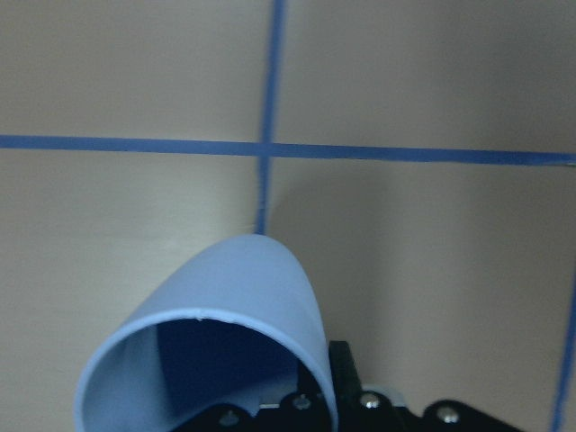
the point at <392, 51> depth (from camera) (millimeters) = 292
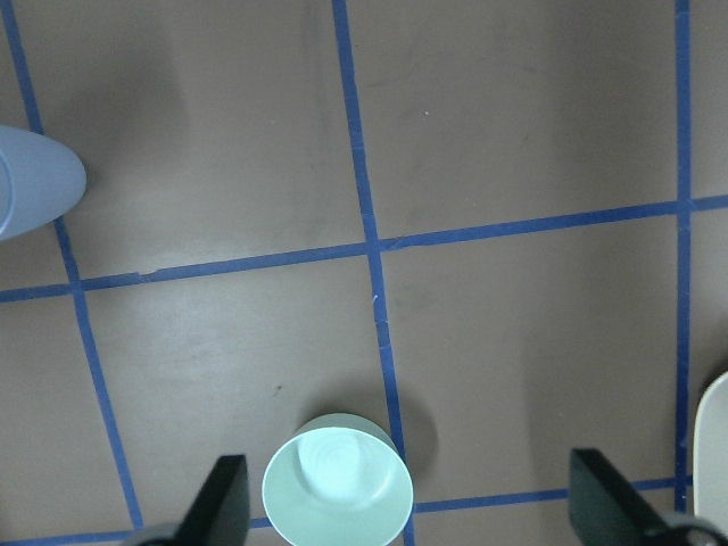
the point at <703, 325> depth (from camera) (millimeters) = 417
